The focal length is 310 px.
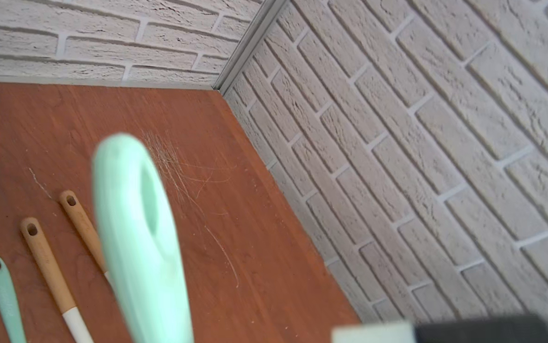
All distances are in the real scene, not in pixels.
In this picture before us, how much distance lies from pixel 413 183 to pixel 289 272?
0.272 metres

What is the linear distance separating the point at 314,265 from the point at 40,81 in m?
0.617

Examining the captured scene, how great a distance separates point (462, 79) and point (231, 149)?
0.414 meters

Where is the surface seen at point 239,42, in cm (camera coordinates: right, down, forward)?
(-9.0, -28.4, 77.8)

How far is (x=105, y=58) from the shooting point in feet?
1.855

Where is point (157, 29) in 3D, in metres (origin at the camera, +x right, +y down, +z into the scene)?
(-0.228, -0.254, 0.600)

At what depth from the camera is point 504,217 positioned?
565 millimetres

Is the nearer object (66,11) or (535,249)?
(66,11)

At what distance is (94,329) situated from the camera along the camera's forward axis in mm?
330

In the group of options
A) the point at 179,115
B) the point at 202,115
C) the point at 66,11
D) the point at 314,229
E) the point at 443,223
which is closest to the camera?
the point at 66,11

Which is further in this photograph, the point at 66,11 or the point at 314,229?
the point at 314,229

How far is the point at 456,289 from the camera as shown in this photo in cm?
61.2

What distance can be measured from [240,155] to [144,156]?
2.149 feet

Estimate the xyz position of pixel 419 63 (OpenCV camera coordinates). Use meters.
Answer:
(0.233, -0.164, 0.604)

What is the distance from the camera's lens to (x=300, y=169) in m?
0.763

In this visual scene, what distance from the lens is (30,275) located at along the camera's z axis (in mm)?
316

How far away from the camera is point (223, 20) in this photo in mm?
690

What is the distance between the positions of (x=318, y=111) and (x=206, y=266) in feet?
1.317

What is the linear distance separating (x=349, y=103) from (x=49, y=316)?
2.016 ft

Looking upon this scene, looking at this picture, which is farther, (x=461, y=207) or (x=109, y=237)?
(x=461, y=207)

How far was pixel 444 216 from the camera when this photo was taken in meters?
0.610

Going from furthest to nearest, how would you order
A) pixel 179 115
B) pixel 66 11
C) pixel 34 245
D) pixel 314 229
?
pixel 314 229, pixel 179 115, pixel 66 11, pixel 34 245

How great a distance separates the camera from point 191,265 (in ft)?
1.539
